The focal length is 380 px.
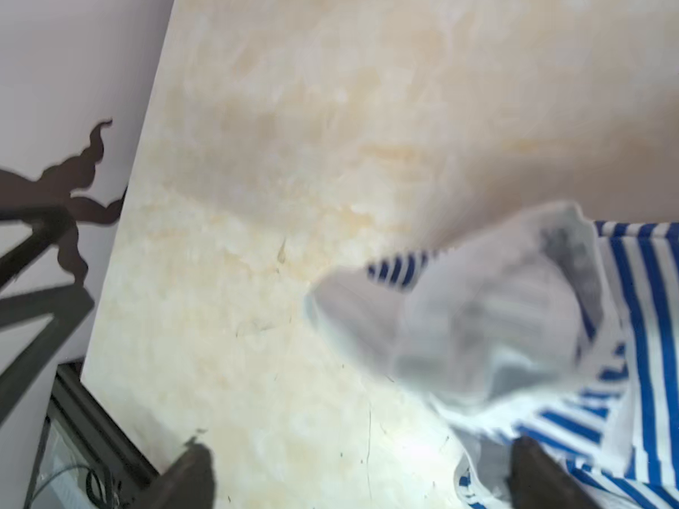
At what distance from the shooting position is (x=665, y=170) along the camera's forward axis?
0.190 m

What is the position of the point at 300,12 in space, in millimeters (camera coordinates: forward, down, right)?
(358, -215, -36)

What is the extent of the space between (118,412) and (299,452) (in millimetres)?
273

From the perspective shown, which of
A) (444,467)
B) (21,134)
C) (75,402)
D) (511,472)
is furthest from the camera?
(75,402)

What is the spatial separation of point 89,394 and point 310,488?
1.190 feet

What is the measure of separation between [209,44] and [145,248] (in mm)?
233

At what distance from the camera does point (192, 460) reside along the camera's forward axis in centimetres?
8.9

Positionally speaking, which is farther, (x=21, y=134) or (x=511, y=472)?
(x=21, y=134)

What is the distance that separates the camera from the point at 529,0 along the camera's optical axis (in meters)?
0.238

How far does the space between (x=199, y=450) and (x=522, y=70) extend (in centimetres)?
26.0

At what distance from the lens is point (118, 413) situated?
45.9cm

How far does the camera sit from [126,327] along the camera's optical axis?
47.2 cm

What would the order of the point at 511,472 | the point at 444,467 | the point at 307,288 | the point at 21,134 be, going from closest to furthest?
the point at 511,472
the point at 444,467
the point at 307,288
the point at 21,134

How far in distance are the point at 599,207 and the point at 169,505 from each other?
0.231 meters

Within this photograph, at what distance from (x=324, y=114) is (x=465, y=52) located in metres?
0.124

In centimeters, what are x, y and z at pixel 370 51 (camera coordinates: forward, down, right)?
(30.7, -15.6, 2.6)

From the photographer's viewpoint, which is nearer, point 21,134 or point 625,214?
point 625,214

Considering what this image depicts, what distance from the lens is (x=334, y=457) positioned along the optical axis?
0.289 metres

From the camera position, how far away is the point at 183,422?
39.3cm

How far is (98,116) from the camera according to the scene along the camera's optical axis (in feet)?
1.710

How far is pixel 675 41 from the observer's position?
0.629ft

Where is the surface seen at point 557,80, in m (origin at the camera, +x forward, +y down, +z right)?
(0.224, -0.101, 0.135)

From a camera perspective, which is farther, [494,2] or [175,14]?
[175,14]
